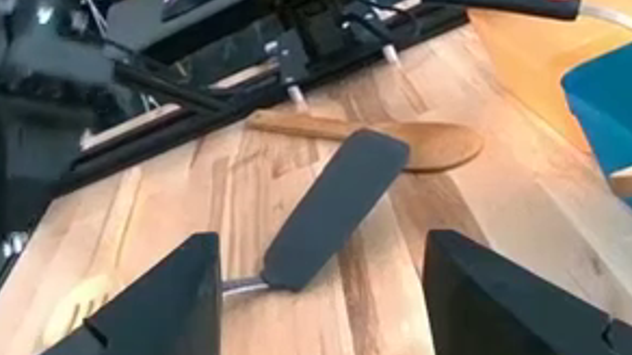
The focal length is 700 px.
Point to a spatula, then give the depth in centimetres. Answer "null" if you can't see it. (323, 211), 46.8 cm
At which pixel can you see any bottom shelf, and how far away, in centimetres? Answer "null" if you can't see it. null
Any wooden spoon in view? yes
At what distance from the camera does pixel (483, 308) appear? 8.5 cm
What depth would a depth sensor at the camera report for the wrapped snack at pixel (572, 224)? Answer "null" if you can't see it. null
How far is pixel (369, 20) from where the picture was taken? 76.4 cm
